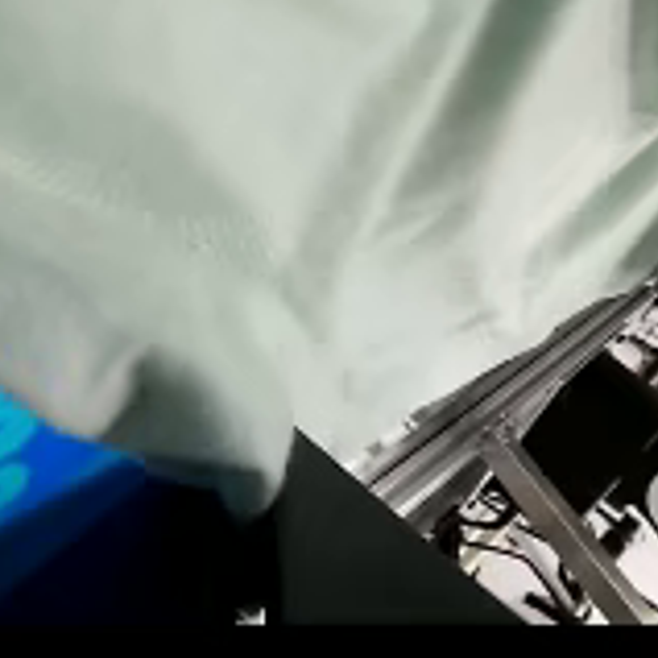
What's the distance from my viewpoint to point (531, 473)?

Looks like 61.2 cm.

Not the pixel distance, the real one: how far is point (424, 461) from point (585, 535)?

My estimate is 10.2 cm.

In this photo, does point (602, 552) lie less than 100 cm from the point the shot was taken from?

Yes.

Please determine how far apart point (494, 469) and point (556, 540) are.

Close to 5.5 cm.

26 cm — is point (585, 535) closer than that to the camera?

No.

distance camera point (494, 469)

It's about 61.8 cm away.

